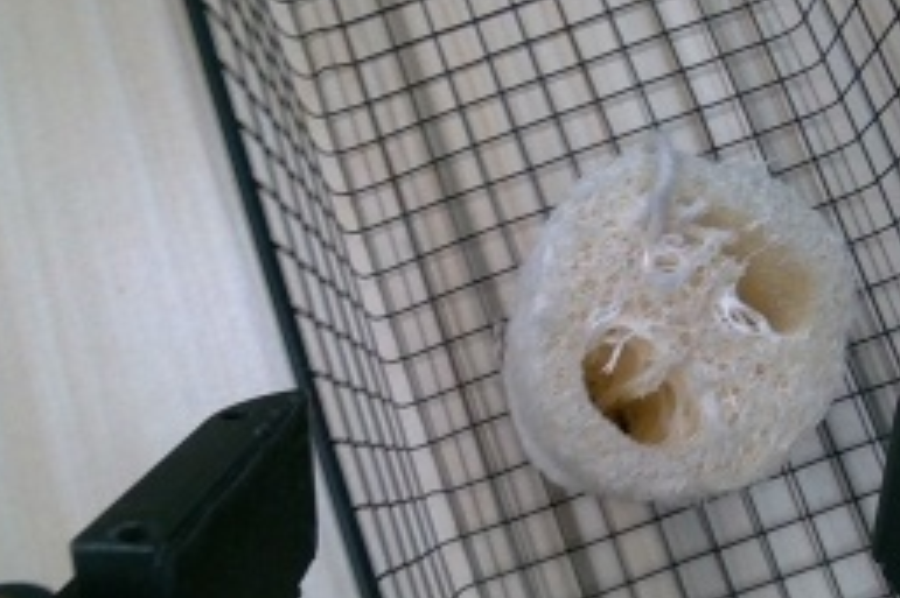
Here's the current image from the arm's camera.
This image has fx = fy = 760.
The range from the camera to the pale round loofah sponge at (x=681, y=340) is 13.2 cm.
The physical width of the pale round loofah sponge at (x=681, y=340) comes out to 6.0 cm.
